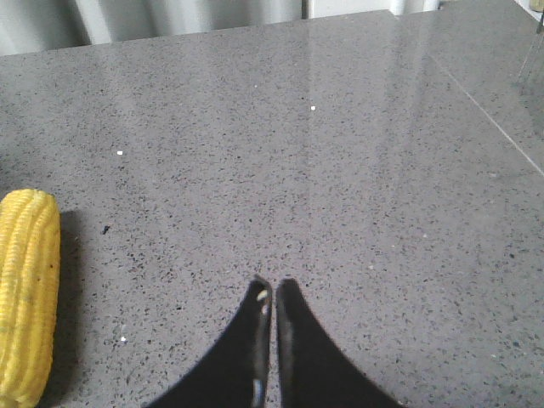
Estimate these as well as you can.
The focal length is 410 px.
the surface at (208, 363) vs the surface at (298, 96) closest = The surface at (208, 363)
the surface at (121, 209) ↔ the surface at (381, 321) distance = 219mm
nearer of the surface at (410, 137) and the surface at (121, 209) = The surface at (121, 209)
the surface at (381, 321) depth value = 259mm
